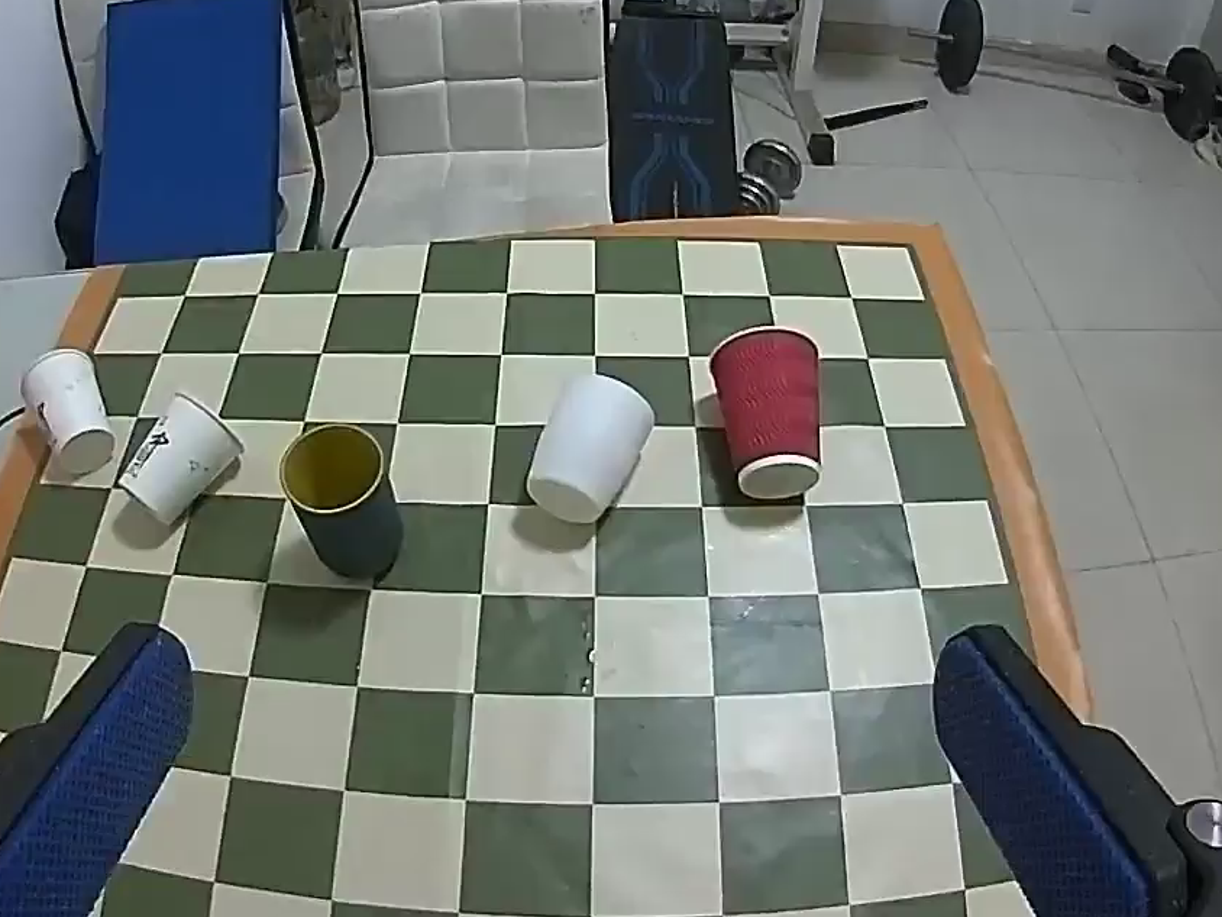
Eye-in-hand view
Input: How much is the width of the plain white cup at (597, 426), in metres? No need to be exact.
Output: Approximately 0.07 metres.
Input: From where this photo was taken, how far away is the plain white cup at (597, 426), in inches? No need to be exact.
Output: 25 inches, roughly.
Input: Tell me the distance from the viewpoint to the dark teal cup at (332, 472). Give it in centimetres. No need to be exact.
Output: The camera is 60 centimetres from the dark teal cup at (332, 472).
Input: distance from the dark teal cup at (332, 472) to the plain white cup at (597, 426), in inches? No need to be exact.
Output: They're about 7 inches apart.
